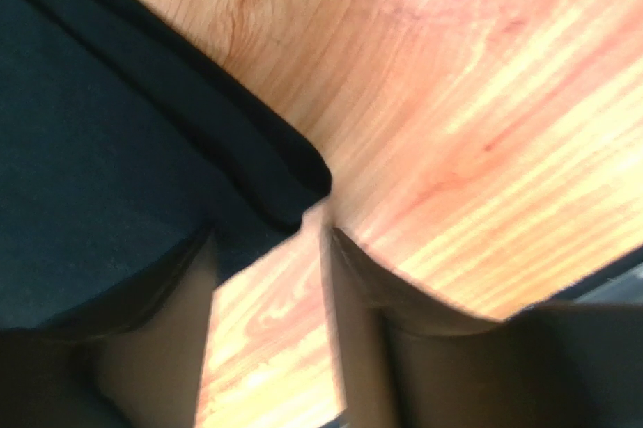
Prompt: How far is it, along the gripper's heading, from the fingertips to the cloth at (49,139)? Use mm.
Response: 10 mm

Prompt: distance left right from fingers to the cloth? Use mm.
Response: left 63 mm

